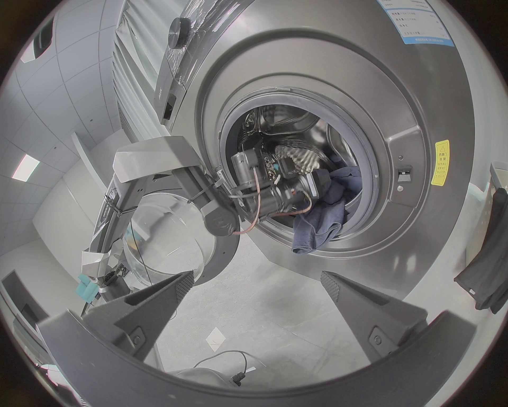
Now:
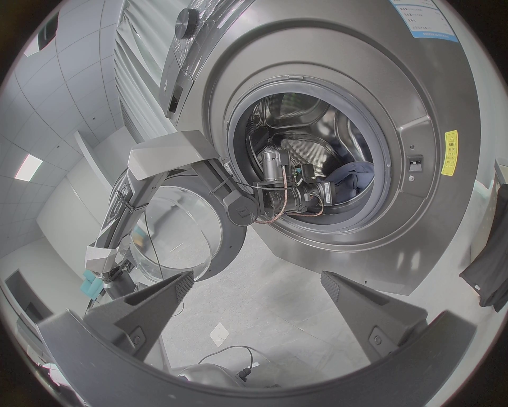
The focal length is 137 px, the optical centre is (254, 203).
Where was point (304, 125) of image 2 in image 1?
[297, 132]
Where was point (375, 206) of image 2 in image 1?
[364, 214]
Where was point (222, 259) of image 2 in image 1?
[215, 265]
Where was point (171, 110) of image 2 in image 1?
[165, 117]
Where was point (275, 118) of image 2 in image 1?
[269, 125]
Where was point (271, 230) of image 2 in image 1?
[264, 236]
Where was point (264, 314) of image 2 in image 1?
[258, 319]
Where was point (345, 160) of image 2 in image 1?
[337, 166]
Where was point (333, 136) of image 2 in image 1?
[326, 143]
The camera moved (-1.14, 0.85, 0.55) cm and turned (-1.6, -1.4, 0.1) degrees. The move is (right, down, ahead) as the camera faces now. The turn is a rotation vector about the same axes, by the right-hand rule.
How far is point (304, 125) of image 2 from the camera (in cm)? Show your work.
Match in image 1: (297, 132)
Lens distortion: too large to triangulate
Depth ~ 43.1 cm
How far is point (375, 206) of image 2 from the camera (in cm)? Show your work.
Match in image 1: (364, 214)
Lens distortion: too large to triangulate
Depth ~ 17.5 cm
